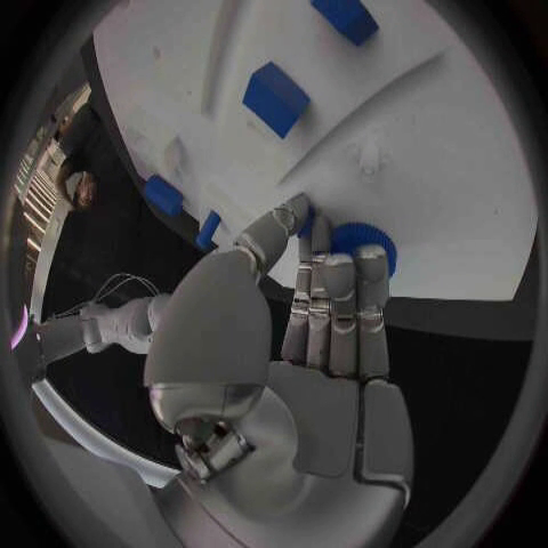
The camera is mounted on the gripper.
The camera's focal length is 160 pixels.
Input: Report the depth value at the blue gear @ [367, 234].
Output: Roughly 0.094m
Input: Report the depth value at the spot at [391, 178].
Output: Roughly 0.063m
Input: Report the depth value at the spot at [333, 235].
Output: Roughly 0.115m
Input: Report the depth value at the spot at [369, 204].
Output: Roughly 0.084m
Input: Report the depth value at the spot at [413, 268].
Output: Roughly 0.099m
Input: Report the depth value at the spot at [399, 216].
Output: Roughly 0.076m
